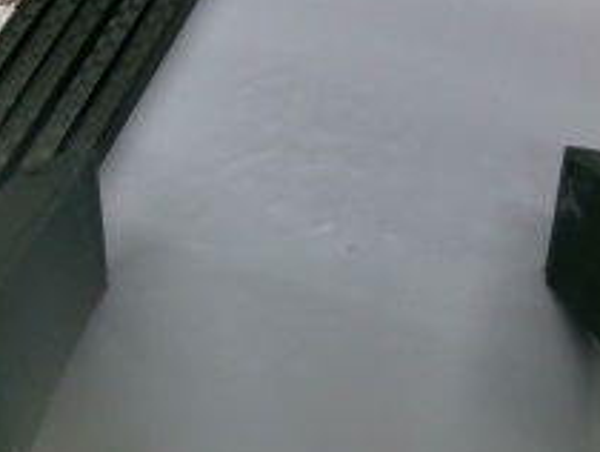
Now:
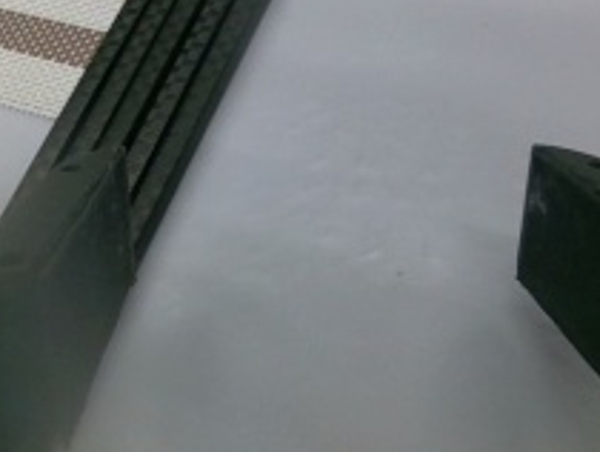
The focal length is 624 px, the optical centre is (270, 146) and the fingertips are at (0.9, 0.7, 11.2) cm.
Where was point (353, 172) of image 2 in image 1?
[310, 137]
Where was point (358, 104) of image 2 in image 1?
[319, 65]
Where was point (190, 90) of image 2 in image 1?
[132, 37]
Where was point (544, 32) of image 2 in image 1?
[521, 13]
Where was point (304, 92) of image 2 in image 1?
[260, 49]
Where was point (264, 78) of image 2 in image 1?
[217, 31]
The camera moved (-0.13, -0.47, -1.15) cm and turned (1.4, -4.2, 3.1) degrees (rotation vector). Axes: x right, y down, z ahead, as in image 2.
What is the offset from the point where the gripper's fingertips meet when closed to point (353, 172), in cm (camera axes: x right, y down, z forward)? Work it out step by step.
Match in image 1: (310, 137)
Lens distortion: small
With the camera's turn undone = (310, 137) rotated by (-1.4, 4.2, -3.1) degrees = (356, 149)
Parallax in y = 149 - 172 = -23 px
Pixels from centre = 149 - 146 = 3 px
Depth = (focal length * move down - pixels from centre * move ahead) / parallax = (624 * (-0.47) - 3 * (-1.15)) / (-23) = (-293.28 - (-3.45)) / (-23) = -289.83 / (-23) = 12.6 cm
Right of the camera = (x - centre x) * depth / focal length = (353 - 270) * 12.6 / 624 = 1.7 cm
Down from the camera = (y - centre y) * depth / focal length = (172 - 146) * 12.6 / 624 = 0.5 cm
From the fingertips = (right, down, depth) - fingertips = (1.7, 0.5, 12.6) - (0.9, 0.7, 11.2) = (0.8, -0.2, 1.4) cm
If I closed now, would that point be between the fingertips? maybe
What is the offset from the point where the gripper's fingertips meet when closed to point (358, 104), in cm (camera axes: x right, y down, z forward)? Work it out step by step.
Match in image 1: (319, 65)
Lens distortion: small
With the camera's turn undone = (319, 65) rotated by (-1.4, 4.2, -3.1) degrees = (361, 76)
Parallax in y = 76 - 104 = -28 px
Pixels from centre = 76 - 146 = -70 px
Depth = (focal length * move down - pixels from centre * move ahead) / parallax = (624 * (-0.47) - (-70) * (-1.15)) / (-28) = (-293.28 - 80.5) / (-28) = -373.78 / (-28) = 13.3 cm
Right of the camera = (x - centre x) * depth / focal length = (358 - 270) * 13.3 / 624 = 1.9 cm
Down from the camera = (y - centre y) * depth / focal length = (104 - 146) * 13.3 / 624 = -0.9 cm
From the fingertips = (right, down, depth) - fingertips = (1.9, -0.9, 13.3) - (0.9, 0.7, 11.2) = (1.0, -1.6, 2.1) cm
If I closed now, would that point be between the fingertips? no
